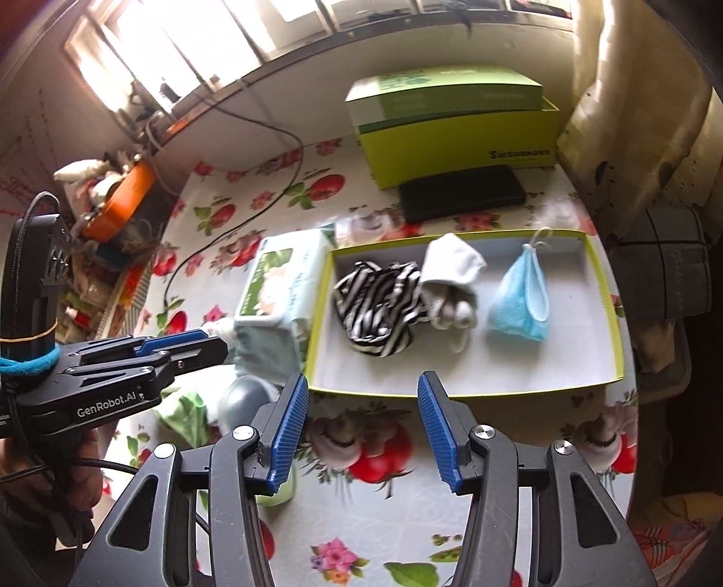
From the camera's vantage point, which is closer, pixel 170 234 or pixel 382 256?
pixel 382 256

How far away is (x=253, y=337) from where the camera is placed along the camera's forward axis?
0.27 metres

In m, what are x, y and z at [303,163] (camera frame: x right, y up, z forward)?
(-0.114, 0.288, 0.498)

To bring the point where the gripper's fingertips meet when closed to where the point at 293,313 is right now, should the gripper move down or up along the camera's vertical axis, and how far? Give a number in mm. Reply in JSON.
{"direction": "up", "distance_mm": 31}

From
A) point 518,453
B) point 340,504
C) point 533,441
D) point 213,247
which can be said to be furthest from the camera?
point 213,247

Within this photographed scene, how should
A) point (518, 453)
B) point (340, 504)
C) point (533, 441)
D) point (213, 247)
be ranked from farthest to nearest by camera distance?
point (213, 247) → point (340, 504) → point (533, 441) → point (518, 453)

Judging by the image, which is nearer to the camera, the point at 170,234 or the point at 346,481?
the point at 346,481

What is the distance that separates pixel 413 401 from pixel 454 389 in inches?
1.50

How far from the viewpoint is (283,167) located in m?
0.52

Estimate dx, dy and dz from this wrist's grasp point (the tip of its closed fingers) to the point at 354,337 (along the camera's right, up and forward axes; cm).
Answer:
(-0.7, 1.0, 11.4)

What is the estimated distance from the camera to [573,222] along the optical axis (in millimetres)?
251

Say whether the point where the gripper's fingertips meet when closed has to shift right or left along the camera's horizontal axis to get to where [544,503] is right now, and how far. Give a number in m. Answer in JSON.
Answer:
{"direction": "right", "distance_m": 0.050}

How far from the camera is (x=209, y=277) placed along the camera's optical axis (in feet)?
1.41

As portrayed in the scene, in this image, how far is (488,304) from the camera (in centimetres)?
24.7

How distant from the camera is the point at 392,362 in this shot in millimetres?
255

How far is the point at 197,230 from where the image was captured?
519 mm

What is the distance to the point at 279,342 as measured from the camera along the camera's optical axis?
251 millimetres

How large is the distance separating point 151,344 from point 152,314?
1.342 feet

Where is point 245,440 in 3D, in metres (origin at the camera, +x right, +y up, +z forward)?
(-0.035, -0.040, 0.072)

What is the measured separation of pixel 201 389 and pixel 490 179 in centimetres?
43.2

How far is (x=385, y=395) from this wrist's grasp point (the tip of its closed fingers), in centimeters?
9.2

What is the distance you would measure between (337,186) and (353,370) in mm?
300

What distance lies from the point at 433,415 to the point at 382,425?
0.16m

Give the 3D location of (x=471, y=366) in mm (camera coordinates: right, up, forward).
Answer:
(98, -53, 227)

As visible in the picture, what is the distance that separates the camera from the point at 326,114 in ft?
1.42

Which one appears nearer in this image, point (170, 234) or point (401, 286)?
point (401, 286)

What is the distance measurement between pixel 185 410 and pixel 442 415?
0.30 m
